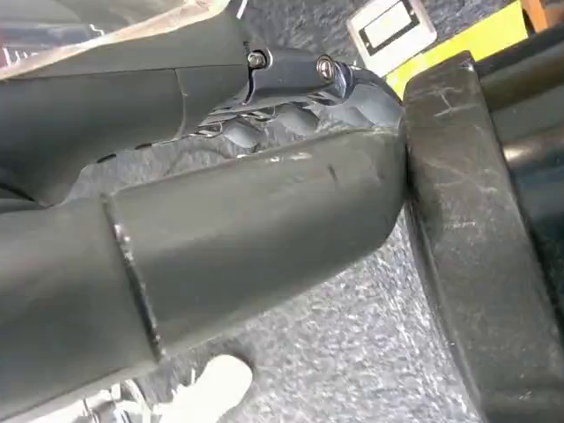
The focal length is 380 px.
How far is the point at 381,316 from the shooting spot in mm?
642

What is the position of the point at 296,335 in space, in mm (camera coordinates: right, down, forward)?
(29, 246, 747)

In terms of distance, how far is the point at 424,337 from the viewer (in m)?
0.61

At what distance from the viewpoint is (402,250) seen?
0.60 meters

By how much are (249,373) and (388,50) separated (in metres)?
0.69

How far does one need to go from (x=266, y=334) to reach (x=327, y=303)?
17.2cm

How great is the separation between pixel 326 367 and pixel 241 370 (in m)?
0.20

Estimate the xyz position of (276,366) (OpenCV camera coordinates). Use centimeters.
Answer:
(-1.1, 32.3, 78.7)

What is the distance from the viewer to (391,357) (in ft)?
2.10

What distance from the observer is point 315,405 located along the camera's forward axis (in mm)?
744

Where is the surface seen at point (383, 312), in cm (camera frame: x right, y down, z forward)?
(17.5, 17.3, 63.8)

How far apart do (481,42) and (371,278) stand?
1.292 ft

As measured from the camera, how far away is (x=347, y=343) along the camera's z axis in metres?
0.69

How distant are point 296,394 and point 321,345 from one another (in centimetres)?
13.4

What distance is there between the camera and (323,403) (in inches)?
28.84

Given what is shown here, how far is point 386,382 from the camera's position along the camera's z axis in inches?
25.71

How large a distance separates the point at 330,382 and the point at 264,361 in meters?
0.16

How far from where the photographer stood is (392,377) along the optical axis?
646 mm
